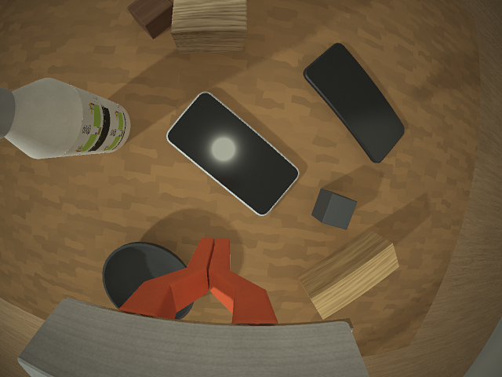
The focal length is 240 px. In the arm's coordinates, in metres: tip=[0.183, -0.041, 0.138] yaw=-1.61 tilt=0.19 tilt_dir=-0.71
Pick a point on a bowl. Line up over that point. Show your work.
Bowl: pixel (137, 270)
Going straight down, the gripper lands at: (217, 196)
Gap right in the image ≈ -0.103 m
Gap up in the image ≈ -0.094 m
Image right, in the arm's axes = (cos(yaw), sin(yaw)) = (cos(-1.61), sin(-1.61)) = (-0.039, -0.999)
Image up, in the arm's axes = (-sin(yaw), cos(yaw)) = (0.999, -0.039)
Move = gap right × image right + gap up × image up = -0.103 × (-0.039, -0.999) + (-0.094) × (0.999, -0.039) = (-0.090, 0.107) m
Goal = tip + move = (0.183, -0.041) + (-0.090, 0.107) = (0.093, 0.066) m
Length of the move = √((-0.090)² + 0.107²) = 0.140 m
Lined up before the move (within 0.02 m)? 0.140 ≥ 0.02, so no
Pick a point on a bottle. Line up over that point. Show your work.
Bottle: pixel (61, 120)
Going straight down, the gripper lands at: (217, 196)
Gap right in the image ≈ -0.104 m
Gap up in the image ≈ 0.076 m
Image right, in the arm's axes = (cos(yaw), sin(yaw)) = (cos(-1.61), sin(-1.61)) = (-0.039, -0.999)
Image up, in the arm's axes = (-sin(yaw), cos(yaw)) = (0.999, -0.039)
Move = gap right × image right + gap up × image up = -0.104 × (-0.039, -0.999) + 0.076 × (0.999, -0.039) = (0.080, 0.101) m
Goal = tip + move = (0.183, -0.041) + (0.080, 0.101) = (0.263, 0.060) m
Length of the move = √(0.080² + 0.101²) = 0.129 m
Lined up before the move (within 0.02 m)? 0.129 ≥ 0.02, so no
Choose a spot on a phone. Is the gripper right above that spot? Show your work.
Phone: pixel (232, 153)
Going straight down, the gripper lands at: (217, 196)
Gap right in the image ≈ 0.016 m
Gap up in the image ≈ 0.049 m
Image right, in the arm's axes = (cos(yaw), sin(yaw)) = (cos(-1.61), sin(-1.61)) = (-0.039, -0.999)
Image up, in the arm's axes = (-sin(yaw), cos(yaw)) = (0.999, -0.039)
Move = gap right × image right + gap up × image up = 0.016 × (-0.039, -0.999) + 0.049 × (0.999, -0.039) = (0.048, -0.018) m
Goal = tip + move = (0.183, -0.041) + (0.048, -0.018) = (0.231, -0.059) m
Length of the move = √(0.048² + (-0.018)²) = 0.051 m
Lined up (within 0.02 m)? 0.051 ≥ 0.02, so no
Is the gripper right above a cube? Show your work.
Cube: pixel (152, 15)
Going straight down, the gripper lands at: (217, 196)
Gap right in the image ≈ -0.073 m
Gap up in the image ≈ 0.196 m
Image right, in the arm's axes = (cos(yaw), sin(yaw)) = (cos(-1.61), sin(-1.61)) = (-0.039, -0.999)
Image up, in the arm's axes = (-sin(yaw), cos(yaw)) = (0.999, -0.039)
Move = gap right × image right + gap up × image up = -0.073 × (-0.039, -0.999) + 0.196 × (0.999, -0.039) = (0.199, 0.065) m
Goal = tip + move = (0.183, -0.041) + (0.199, 0.065) = (0.382, 0.024) m
Length of the move = √(0.199² + 0.065²) = 0.209 m
Lined up (within 0.02 m)? 0.209 ≥ 0.02, so no
